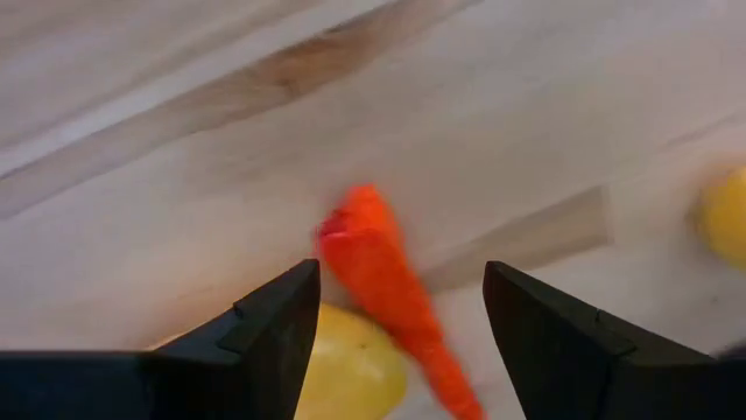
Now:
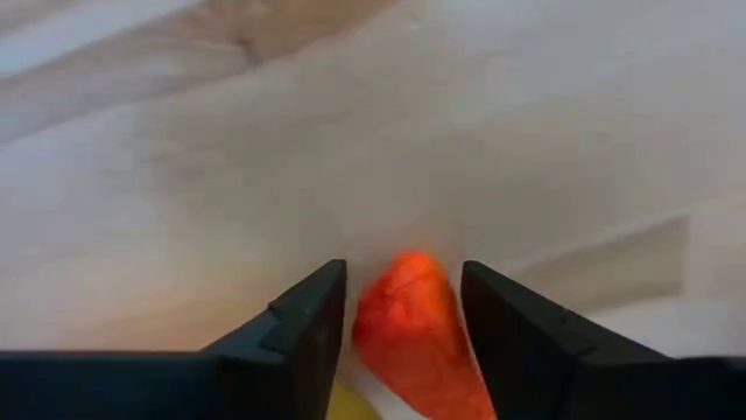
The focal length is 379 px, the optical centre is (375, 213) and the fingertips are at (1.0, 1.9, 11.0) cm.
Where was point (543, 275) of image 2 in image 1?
[492, 240]
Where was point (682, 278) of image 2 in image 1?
[603, 233]
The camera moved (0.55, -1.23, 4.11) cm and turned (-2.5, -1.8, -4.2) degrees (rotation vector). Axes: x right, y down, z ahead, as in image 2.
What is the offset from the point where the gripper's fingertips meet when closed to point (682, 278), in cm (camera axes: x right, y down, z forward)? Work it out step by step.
In image 1: (603, 233)
Lens distortion: small
Without the rotation = (603, 233) rotated by (2.5, 1.8, 4.2) degrees = (617, 234)
Disparity in x = 617 - 682 = -65 px
Pixels from centre = 617 - 375 = 242 px
Depth = (focal length × move right - pixels from centre × move ahead) / disparity = (379 × 0.55 - 242 × 4.11) / (-65) = (208.45 - 994.62) / (-65) = -786.17 / (-65) = 12.1 cm
Right of the camera = (x - centre x) × depth / focal length = (682 - 375) × 12.1 / 379 = 9.8 cm
Down from the camera = (y - centre y) × depth / focal length = (278 - 213) × 12.1 / 379 = 2.1 cm
Offset = (right, down, depth) - fingertips = (9.8, 2.1, 12.1) - (1.0, 1.9, 11.0) = (8.8, 0.2, 1.1) cm
If I closed now, would that point be between the fingertips? no
